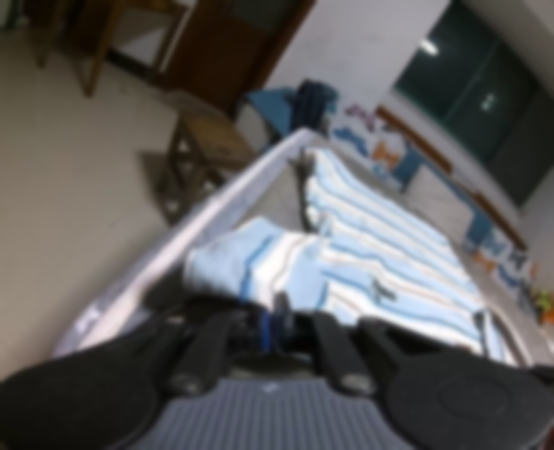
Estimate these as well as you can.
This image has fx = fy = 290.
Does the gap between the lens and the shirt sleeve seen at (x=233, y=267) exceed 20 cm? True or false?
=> False.
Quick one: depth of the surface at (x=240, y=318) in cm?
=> Approximately 11 cm.
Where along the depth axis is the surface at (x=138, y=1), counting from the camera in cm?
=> Approximately 132 cm.
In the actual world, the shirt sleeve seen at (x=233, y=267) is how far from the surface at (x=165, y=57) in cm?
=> Approximately 261 cm.
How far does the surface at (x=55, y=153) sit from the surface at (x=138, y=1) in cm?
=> Approximately 116 cm.
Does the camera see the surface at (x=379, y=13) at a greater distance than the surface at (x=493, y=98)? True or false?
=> False.
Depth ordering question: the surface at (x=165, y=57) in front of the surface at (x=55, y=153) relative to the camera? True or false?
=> False.
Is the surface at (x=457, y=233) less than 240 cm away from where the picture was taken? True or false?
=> True.
